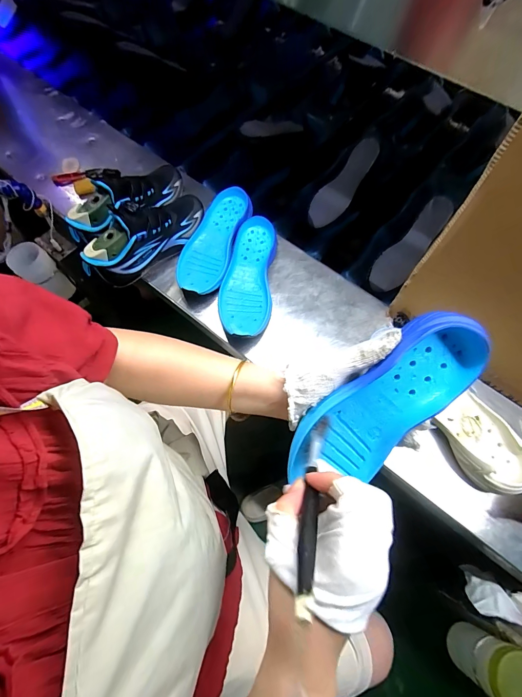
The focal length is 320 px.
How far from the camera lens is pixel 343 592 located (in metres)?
0.20

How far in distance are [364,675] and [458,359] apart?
1.590 feet

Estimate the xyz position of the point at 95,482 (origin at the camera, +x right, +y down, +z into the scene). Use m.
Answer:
(-0.090, 0.072, 0.175)

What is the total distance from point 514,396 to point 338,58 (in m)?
1.10

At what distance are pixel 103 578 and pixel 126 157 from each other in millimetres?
790

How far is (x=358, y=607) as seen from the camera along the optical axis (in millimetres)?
203

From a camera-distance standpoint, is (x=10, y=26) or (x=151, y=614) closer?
(x=151, y=614)

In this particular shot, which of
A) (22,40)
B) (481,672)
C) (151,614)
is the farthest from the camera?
(22,40)

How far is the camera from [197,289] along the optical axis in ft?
1.84

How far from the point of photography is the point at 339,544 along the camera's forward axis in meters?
0.21

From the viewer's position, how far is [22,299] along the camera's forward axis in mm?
247

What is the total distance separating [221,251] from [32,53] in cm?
86.8

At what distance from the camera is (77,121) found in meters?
0.74

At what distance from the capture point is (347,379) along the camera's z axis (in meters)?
0.32

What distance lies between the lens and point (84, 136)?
72.6 centimetres

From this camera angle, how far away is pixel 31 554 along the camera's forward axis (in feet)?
0.58

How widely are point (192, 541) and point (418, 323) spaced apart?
0.859ft

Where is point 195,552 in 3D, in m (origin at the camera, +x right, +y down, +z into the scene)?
(-0.048, 0.148, 0.236)

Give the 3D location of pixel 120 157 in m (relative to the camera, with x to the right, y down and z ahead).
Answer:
(-0.305, -0.414, 0.702)

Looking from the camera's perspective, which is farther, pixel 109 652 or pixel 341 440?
pixel 341 440

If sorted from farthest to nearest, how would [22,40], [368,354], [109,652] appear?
1. [22,40]
2. [368,354]
3. [109,652]

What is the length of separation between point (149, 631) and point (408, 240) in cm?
68.5

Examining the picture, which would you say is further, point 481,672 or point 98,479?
point 481,672
